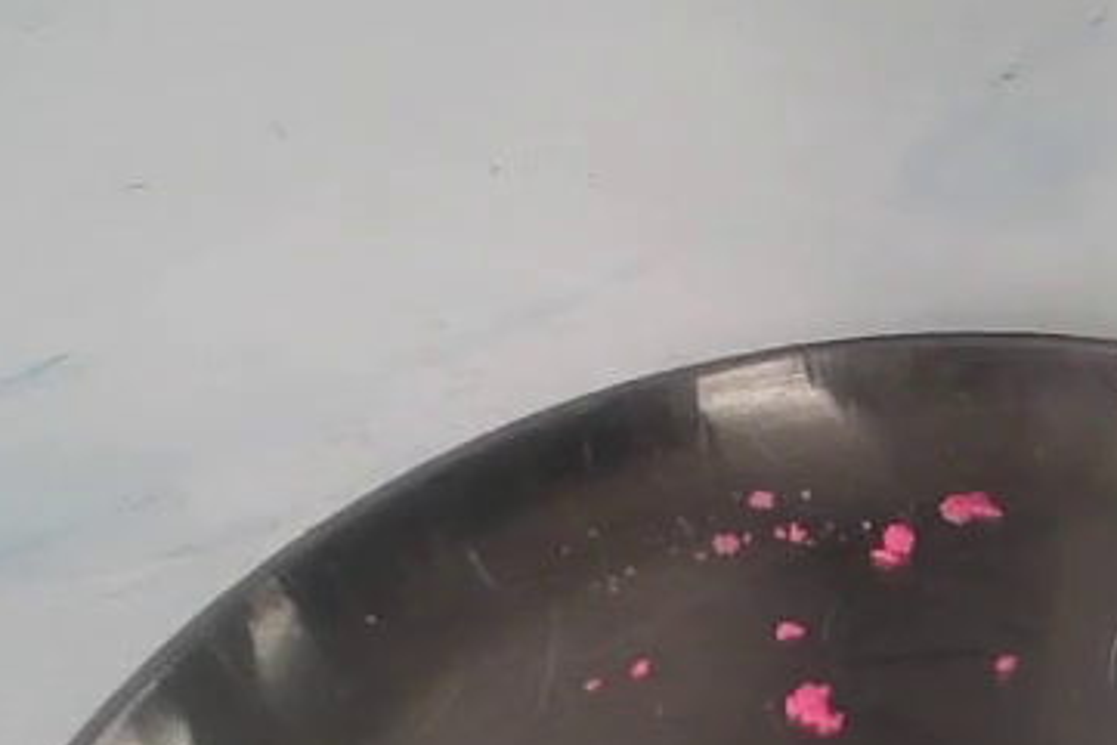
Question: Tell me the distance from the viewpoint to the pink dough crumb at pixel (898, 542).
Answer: Roughly 9.4 inches.

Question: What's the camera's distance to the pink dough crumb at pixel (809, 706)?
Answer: 8.6 inches or so.

